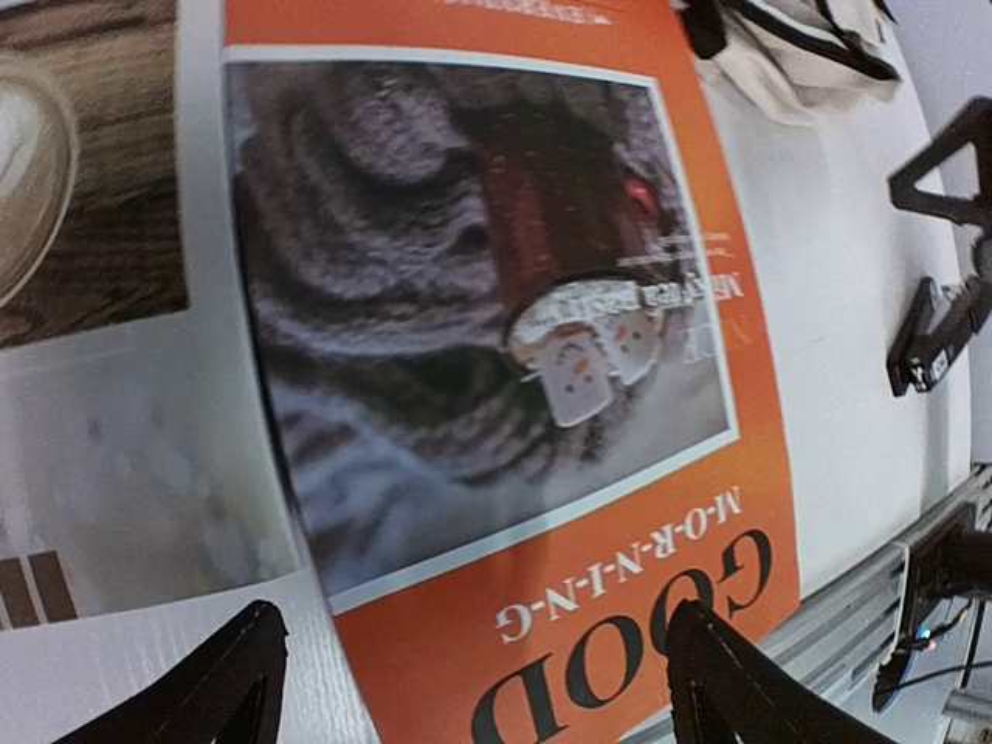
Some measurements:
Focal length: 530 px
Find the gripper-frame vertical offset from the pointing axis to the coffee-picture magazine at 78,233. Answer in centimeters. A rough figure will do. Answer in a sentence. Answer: The up/down offset of the coffee-picture magazine at 78,233 from the tool axis, in the end effector's frame, is 7 centimetres up.
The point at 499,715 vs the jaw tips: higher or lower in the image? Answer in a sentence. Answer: The point at 499,715 is lower in the image.
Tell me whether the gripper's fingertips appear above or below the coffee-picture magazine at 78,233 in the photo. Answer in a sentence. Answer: The gripper's fingertips appear below the coffee-picture magazine at 78,233 in the photo.
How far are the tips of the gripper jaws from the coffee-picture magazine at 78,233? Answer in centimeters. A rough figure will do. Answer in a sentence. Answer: From the fingertips, the distance to the coffee-picture magazine at 78,233 comes to 12 centimetres.
